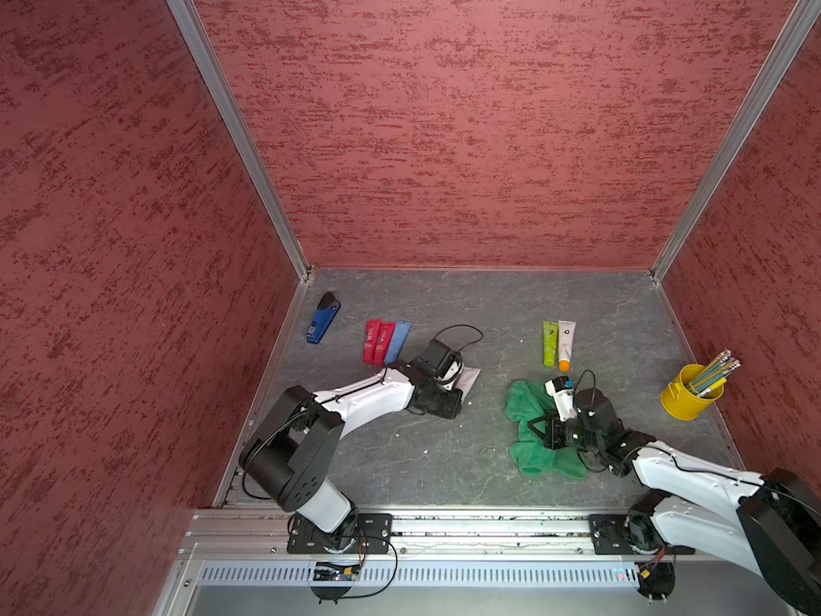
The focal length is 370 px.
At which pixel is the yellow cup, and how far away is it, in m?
(677, 401), 0.869 m
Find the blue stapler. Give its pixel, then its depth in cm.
(328, 308), 112.5 cm
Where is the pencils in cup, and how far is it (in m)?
(714, 376), 0.840 m
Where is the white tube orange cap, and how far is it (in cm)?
(567, 328), 106.9 cm
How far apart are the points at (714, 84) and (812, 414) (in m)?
0.722
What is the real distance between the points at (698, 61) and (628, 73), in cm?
14.6
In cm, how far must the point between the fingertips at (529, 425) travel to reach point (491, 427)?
9.2
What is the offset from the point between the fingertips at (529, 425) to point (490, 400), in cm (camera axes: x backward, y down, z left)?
-7.6, -3.8, 8.5
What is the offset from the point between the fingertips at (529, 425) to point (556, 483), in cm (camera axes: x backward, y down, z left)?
4.6, 11.5, -5.3
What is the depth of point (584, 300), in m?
1.166
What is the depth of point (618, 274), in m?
1.228
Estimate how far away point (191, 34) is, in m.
0.737
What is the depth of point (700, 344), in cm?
106.3
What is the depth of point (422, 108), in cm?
85.8
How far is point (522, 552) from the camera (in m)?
0.743
